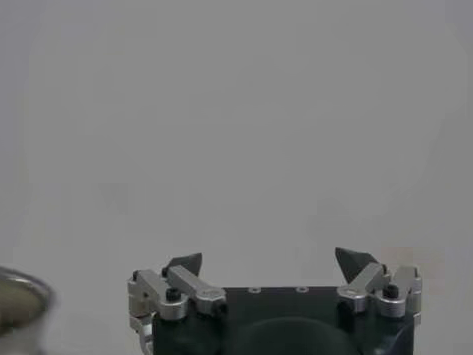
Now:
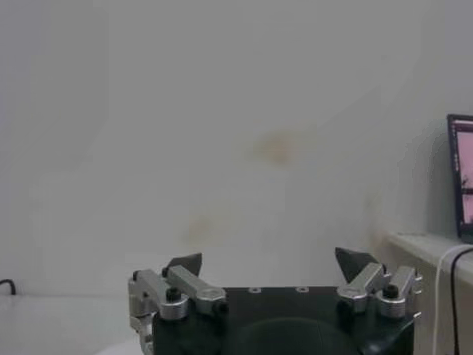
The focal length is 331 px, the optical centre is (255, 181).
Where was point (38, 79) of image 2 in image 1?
[157, 153]
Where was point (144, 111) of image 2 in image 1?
[255, 197]
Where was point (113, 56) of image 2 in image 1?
[231, 135]
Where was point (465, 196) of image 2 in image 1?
out of view
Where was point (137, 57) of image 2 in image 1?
[256, 138]
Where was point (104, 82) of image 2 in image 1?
[218, 162]
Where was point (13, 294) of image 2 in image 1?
out of view
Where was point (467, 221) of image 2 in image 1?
out of view
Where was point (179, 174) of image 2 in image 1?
[285, 276]
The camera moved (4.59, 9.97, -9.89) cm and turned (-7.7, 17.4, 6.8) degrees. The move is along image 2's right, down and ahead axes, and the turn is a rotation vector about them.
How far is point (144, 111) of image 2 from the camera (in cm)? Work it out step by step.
In image 1: (255, 197)
Lens distortion: small
Corrected for the turn = (255, 197) rotated by (7.7, -17.4, -6.8) degrees = (151, 158)
Shift in y = 158 - 111 = 47 px
Pixels from centre = 158 - 181 = -23 px
Depth = (focal length * move down - pixels from centre * move ahead) / shift = (331 * 9.97 - (-23) * (-9.89)) / 47 = (3300.07 - 227.47) / 47 = 3072.6 / 47 = 65.4 cm
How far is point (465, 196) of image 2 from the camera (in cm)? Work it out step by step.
In image 1: out of view, so can't triangulate
Depth ≈ 63.0 cm
